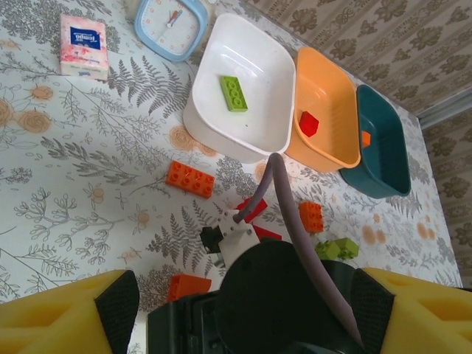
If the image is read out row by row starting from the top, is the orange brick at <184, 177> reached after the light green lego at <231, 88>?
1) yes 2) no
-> 1
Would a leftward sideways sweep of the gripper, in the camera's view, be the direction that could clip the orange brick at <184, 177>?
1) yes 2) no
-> 1
